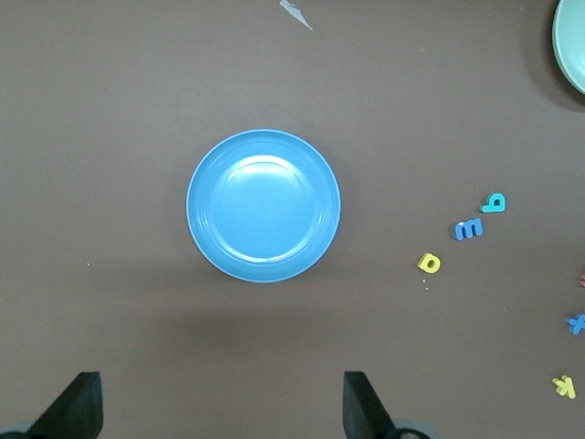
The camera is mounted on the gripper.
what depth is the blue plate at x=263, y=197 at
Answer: I'd estimate 54.3 centimeters.
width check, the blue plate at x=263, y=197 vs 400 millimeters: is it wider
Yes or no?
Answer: No.
